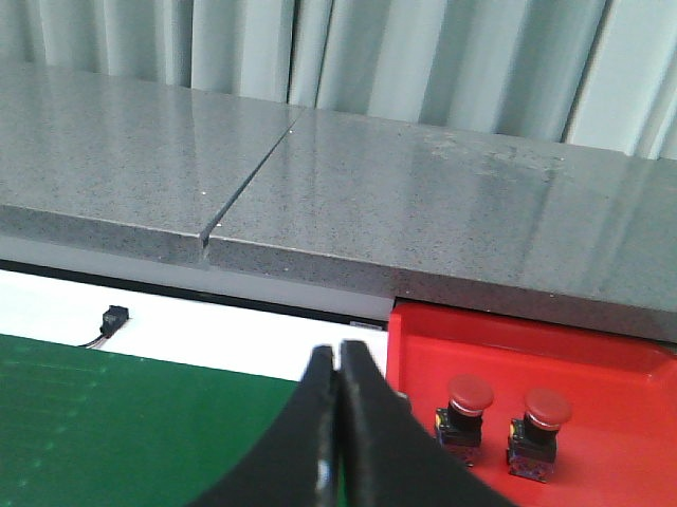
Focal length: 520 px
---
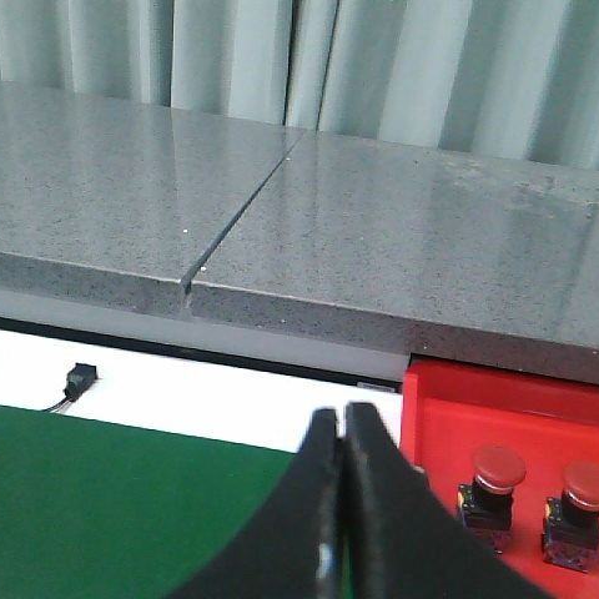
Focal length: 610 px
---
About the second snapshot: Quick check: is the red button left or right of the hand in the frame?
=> right
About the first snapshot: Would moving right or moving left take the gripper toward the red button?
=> right
